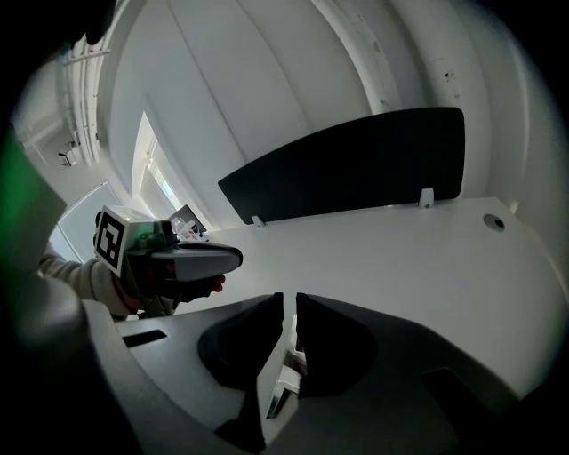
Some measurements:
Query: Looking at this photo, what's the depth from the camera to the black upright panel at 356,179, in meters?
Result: Estimated at 0.325 meters.
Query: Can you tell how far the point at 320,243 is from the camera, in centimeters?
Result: I'd say 37.0 centimeters.
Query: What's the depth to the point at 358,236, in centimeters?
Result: It's about 32.8 centimeters away.
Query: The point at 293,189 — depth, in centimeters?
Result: Approximately 42.0 centimeters.
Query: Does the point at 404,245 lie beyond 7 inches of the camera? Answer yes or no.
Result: Yes
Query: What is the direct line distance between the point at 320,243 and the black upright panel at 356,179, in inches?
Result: Just about 8.0 inches.
